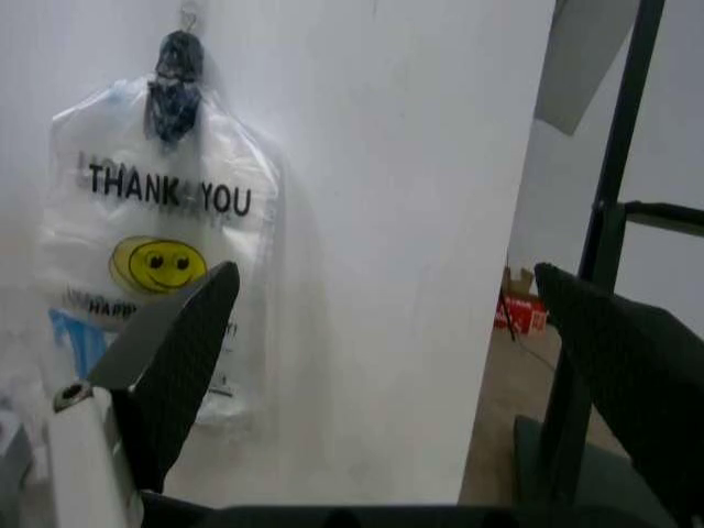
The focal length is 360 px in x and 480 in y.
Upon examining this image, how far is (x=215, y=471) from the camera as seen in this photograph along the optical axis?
599 mm

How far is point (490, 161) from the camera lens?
0.526m

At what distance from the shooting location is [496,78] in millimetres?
513

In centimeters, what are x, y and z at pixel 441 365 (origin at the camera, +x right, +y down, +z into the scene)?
(14.8, 11.8, 56.6)

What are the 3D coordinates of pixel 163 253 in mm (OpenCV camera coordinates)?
(-268, -15, 516)

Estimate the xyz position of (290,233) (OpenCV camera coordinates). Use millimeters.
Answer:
(-88, -38, 549)

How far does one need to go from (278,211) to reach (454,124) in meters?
0.279

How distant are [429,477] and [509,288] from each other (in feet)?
6.052

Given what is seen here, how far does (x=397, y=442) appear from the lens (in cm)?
58.5

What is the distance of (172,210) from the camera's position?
1.673 feet

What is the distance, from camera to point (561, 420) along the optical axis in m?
0.930

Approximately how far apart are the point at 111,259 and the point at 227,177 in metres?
0.190

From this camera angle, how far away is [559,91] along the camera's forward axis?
165.5 centimetres

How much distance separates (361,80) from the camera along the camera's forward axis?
520 mm

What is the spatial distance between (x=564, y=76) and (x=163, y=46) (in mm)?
1687

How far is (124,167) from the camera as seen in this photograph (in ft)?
1.650

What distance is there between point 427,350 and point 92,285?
50.1 cm

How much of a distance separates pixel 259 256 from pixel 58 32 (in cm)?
40.0
